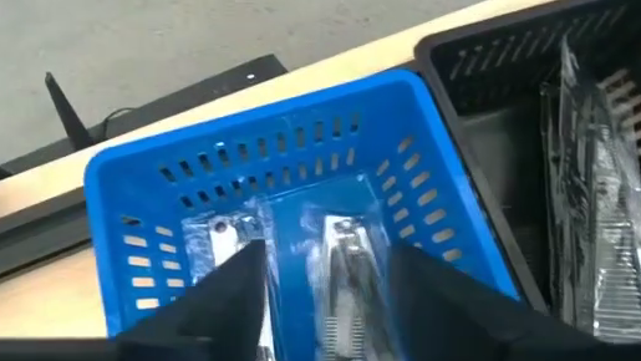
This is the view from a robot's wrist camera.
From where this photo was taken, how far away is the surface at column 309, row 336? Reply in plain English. The surface at column 309, row 336 lies at roughly 15.7 cm from the camera.
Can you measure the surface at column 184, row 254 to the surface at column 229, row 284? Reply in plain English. Measured point to point, the surface at column 184, row 254 and the surface at column 229, row 284 are 9.6 cm apart.
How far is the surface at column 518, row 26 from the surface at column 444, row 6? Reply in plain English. Going straight from the surface at column 518, row 26 to the surface at column 444, row 6 covers 117.8 cm.
